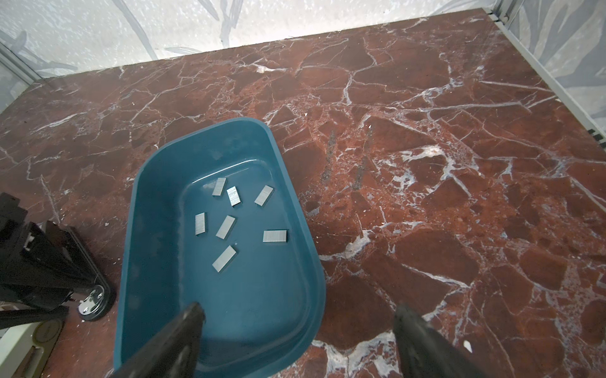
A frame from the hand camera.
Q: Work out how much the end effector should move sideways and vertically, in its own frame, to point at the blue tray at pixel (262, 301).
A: Left: 31 millimetres, then down: 103 millimetres
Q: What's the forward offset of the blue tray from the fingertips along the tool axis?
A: 84 millimetres
